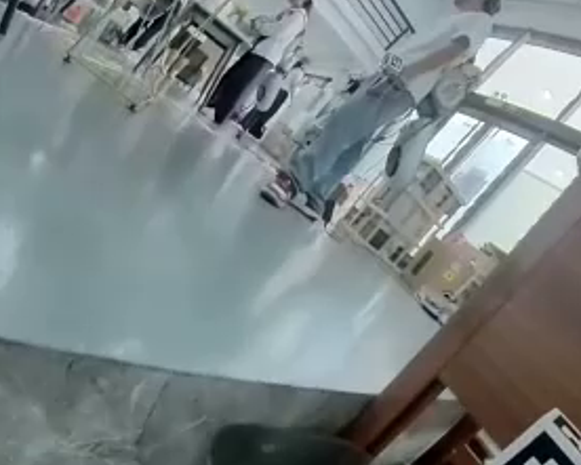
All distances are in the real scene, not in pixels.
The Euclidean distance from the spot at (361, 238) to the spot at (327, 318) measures 2.12 m.
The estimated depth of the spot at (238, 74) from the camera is 3.17 m.
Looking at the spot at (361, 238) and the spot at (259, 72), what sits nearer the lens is the spot at (361, 238).
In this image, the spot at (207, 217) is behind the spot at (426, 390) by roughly 0.31 m.
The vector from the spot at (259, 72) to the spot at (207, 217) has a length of 2.94 m.
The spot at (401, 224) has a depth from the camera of 2.60 m.
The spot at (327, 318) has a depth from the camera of 0.58 m.
